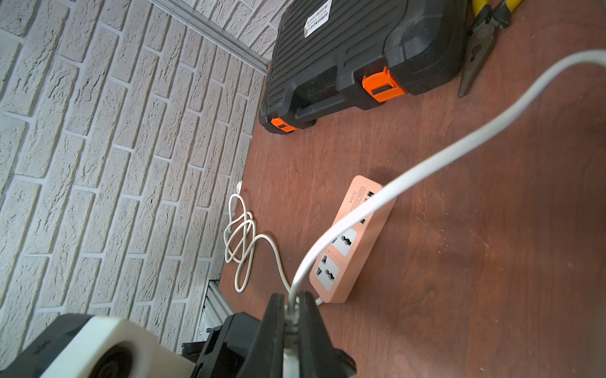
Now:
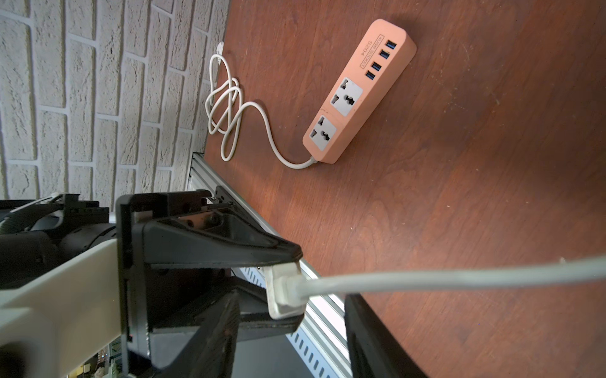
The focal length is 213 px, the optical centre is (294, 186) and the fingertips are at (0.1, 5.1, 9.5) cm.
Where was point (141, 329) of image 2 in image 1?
out of view
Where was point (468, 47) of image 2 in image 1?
[440, 194]
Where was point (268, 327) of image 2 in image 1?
out of view
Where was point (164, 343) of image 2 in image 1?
out of view
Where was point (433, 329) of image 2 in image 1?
out of view
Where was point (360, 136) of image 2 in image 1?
[365, 273]
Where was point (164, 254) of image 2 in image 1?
out of view
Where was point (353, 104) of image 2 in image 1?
[350, 244]
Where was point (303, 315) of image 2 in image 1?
out of view
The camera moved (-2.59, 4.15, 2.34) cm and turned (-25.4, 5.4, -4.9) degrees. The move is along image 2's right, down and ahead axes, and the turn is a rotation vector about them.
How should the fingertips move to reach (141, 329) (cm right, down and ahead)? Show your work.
Same point in image 1: out of view, so can't triangulate
Depth ≈ 12.2 cm
Right of the camera ≈ -8.8 cm
Down from the camera ≈ 7.7 cm
Offset = (right, down, depth) - fingertips = (-8.8, 7.7, 12.2) - (0.1, 5.1, 9.5) = (-8.9, 2.6, 2.7) cm
Between the fingers? no
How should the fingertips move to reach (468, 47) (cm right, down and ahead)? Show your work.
Same point in image 1: (440, 194)
Lens distortion: small, but non-square pixels can throw off triangulation
Depth ≈ 19.6 cm
Right of the camera ≈ 16.1 cm
Down from the camera ≈ -12.1 cm
Offset = (right, down, depth) - fingertips = (16.1, -12.1, 19.6) - (0.1, 5.1, 9.5) = (16.0, -17.2, 10.1) cm
Between the fingers? no
